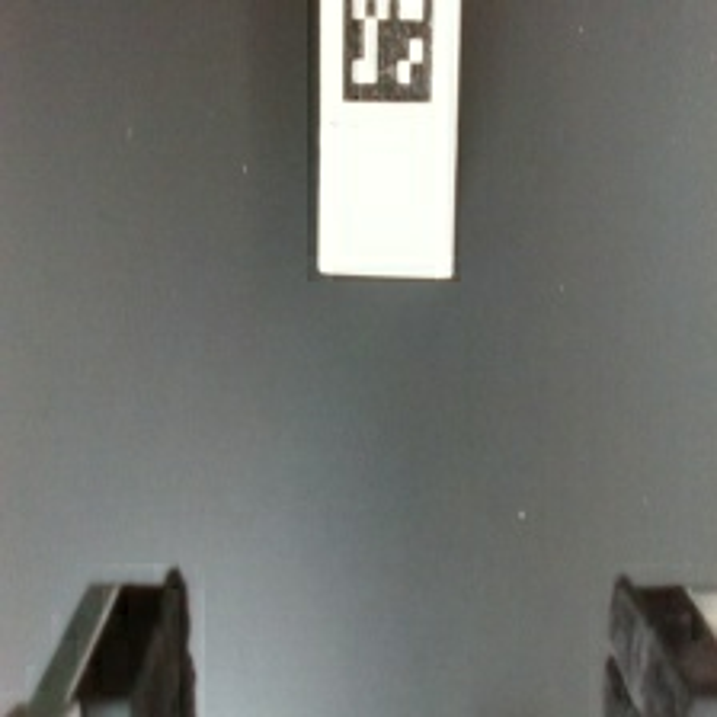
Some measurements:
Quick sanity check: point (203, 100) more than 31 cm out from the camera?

no

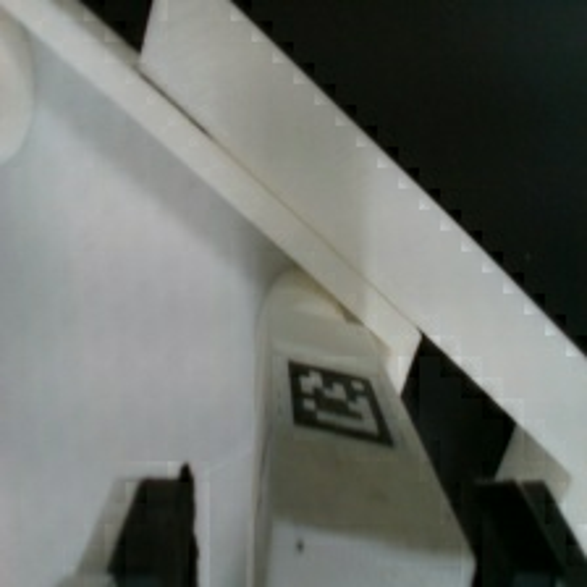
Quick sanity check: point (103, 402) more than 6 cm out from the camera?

yes

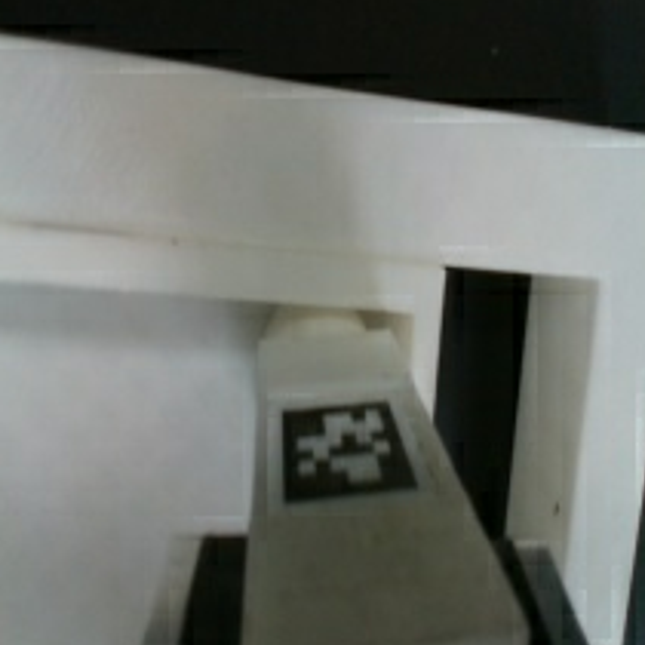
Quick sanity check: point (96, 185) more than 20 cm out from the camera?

no

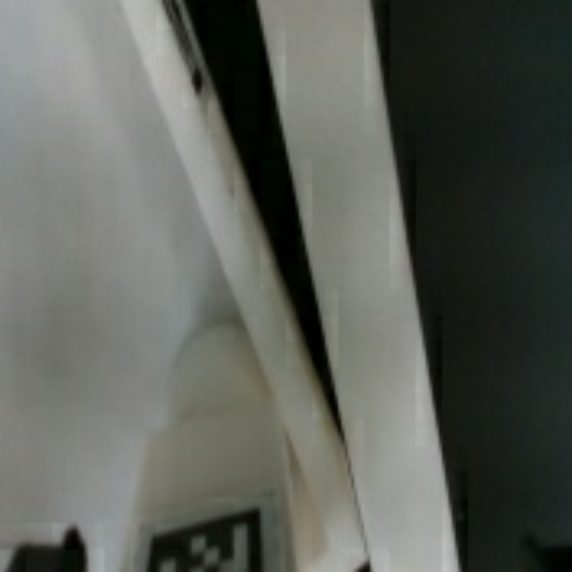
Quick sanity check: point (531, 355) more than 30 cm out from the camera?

no

